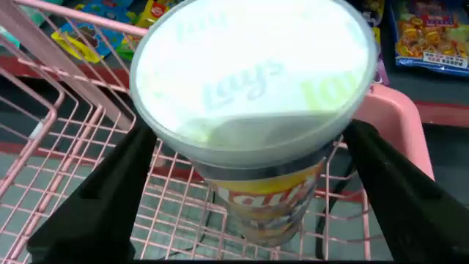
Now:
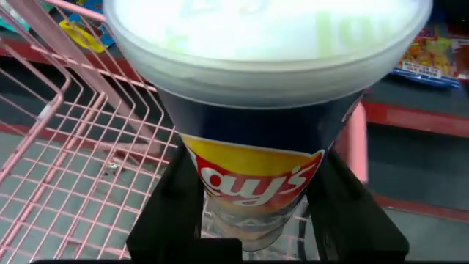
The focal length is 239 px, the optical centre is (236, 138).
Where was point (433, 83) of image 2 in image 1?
[459, 74]
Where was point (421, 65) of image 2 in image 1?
[443, 55]
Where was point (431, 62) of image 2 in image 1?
[454, 51]
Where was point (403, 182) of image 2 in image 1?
hidden
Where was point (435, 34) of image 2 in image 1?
[454, 20]
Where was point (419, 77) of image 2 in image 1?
[443, 68]
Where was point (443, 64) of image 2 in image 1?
[468, 53]
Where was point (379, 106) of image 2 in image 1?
hidden
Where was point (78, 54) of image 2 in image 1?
[70, 66]
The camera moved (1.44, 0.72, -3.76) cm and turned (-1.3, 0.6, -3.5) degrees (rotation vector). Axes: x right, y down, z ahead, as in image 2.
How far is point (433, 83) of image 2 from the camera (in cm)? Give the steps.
Match in image 1: (459, 74)
Lens distortion: small
Without the rotation = (459, 74) rotated by (1.3, -0.6, 3.5) degrees = (459, 82)
Parallax in x = 459 - 433 = 26 px
Pixels from centre = 459 - 236 = 223 px
Depth = (focal length * move right - pixels from centre * move ahead) / parallax = (239 * 1.44 - 223 * (-3.76)) / 26 = (344.16 - (-838.48)) / 26 = 1182.64 / 26 = 45.5 cm
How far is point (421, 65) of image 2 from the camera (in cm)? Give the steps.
Match in image 1: (443, 55)
Lens distortion: small
Without the rotation = (443, 55) rotated by (1.3, -0.6, 3.5) degrees = (445, 62)
Parallax in x = 445 - 421 = 24 px
Pixels from centre = 445 - 236 = 209 px
Depth = (focal length * move right - pixels from centre * move ahead) / parallax = (239 * 1.44 - 209 * (-3.76)) / 24 = (344.16 - (-785.84)) / 24 = 1130 / 24 = 47.1 cm
